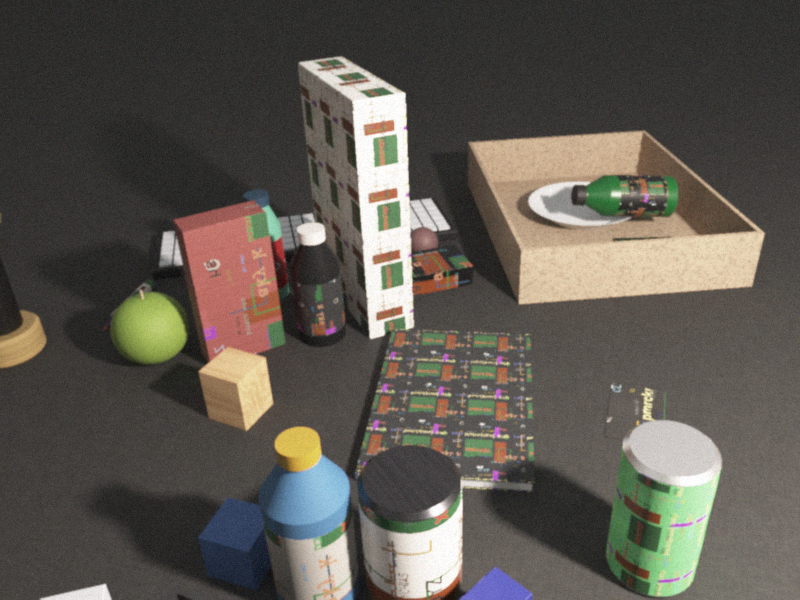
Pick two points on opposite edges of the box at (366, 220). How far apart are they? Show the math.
True span ≈ 32.0 cm
Opposite edges: (349, 61), (379, 336)
Span in the image = sqrt((379 - 349)^2 + (336 - 61)^2) = 277 px
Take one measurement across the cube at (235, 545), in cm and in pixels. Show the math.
True span ≈ 6.0 cm
Opposite edges: (226, 580), (248, 503)
Span in the image = sqrt((248 - 226)^2 + (580 - 503)^2) = 80 px
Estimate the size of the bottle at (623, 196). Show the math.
True span ≈ 14.7 cm
Opposite edges: (571, 196), (677, 196)
Span in the image = 677 - 571 = 106 px
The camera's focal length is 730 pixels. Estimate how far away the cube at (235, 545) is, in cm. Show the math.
Distance from the camera = focal length * true span / span in the image = 730 * 6.0 / 80 = 54.8 cm
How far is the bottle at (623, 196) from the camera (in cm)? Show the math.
Distance from the camera = focal length * true span / span in the image = 730 * 14.7 / 106 = 101.2 cm
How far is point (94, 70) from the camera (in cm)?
210.7
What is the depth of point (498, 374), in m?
0.775
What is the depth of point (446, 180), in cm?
127.9
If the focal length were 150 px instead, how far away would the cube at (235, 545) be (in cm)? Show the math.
Distance from the camera = focal length * true span / span in the image = 150 * 6.0 / 80 = 11.2 cm
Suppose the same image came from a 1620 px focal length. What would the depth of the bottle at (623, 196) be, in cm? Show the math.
Distance from the camera = focal length * true span / span in the image = 1620 * 14.7 / 106 = 224.7 cm
